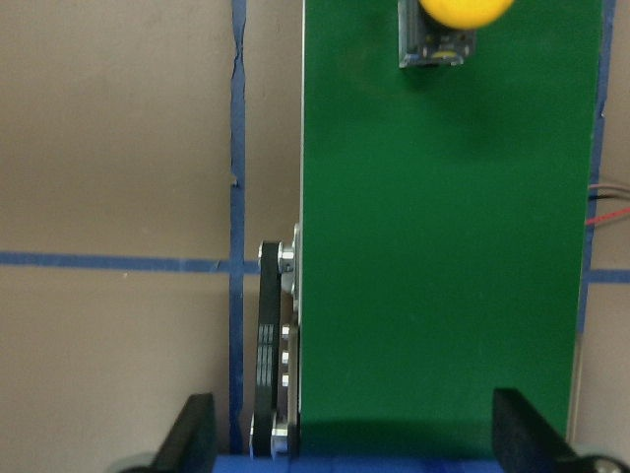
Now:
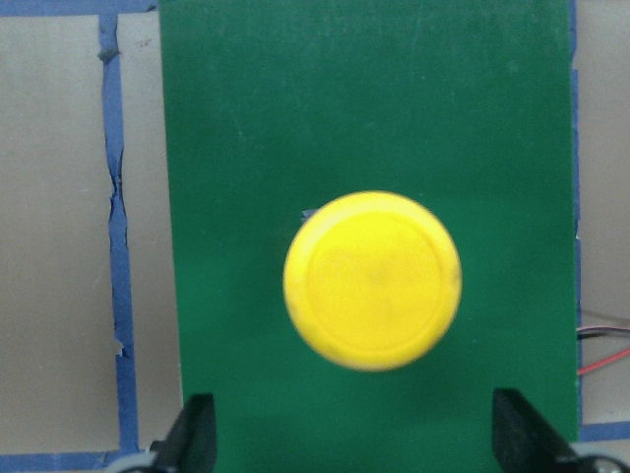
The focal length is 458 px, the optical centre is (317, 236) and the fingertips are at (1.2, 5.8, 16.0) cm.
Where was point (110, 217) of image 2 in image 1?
[233, 75]
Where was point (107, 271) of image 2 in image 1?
[228, 119]
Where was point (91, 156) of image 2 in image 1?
[220, 25]
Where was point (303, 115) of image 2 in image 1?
out of view
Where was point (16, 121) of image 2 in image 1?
out of view
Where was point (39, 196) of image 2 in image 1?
[178, 55]
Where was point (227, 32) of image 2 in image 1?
out of view
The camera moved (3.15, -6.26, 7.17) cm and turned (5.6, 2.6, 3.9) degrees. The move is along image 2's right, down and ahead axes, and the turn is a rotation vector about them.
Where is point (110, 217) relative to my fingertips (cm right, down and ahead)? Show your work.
In image 1: (233, 75)
Lens distortion: small
Without the rotation = (233, 75) rotated by (-5.6, -2.6, -3.9) degrees = (205, 129)
Disparity in x = 205 - 110 = 95 px
Pixels from centre = 205 - 317 = -112 px
Depth = (focal length * move right - pixels from centre * move ahead) / disparity = (458 * 3.15 - (-112) * 7.17) / 95 = (1442.7 - (-803.04)) / 95 = 2245.74 / 95 = 23.6 cm
Right of the camera = (x - centre x) * depth / focal length = (110 - 317) * 23.6 / 458 = -10.7 cm
Down from the camera = (y - centre y) * depth / focal length = (217 - 236) * 23.6 / 458 = -1.0 cm
From the fingertips = (right, down, depth) - fingertips = (-10.7, -1.0, 23.6) - (1.2, 5.8, 16.0) = (-11.9, -6.8, 7.6) cm
Would closing now pinch that exact spot? no
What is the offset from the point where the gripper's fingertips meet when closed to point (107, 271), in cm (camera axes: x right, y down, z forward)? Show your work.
In image 1: (228, 119)
Lens distortion: small
Without the rotation = (228, 119) rotated by (-5.6, -2.6, -3.9) degrees = (202, 172)
Disparity in y = 172 - 271 = -99 px
Pixels from centre = 172 - 236 = -64 px
Depth = (focal length * move down - pixels from centre * move ahead) / disparity = (458 * (-6.26) - (-64) * 7.17) / (-99) = (-2867.08 - (-458.88)) / (-99) = -2408.2 / (-99) = 24.3 cm
Right of the camera = (x - centre x) * depth / focal length = (107 - 317) * 24.3 / 458 = -11.1 cm
Down from the camera = (y - centre y) * depth / focal length = (271 - 236) * 24.3 / 458 = 1.9 cm
From the fingertips = (right, down, depth) - fingertips = (-11.1, 1.9, 24.3) - (1.2, 5.8, 16.0) = (-12.3, -3.9, 8.3) cm
Would closing now pinch that exact spot? no
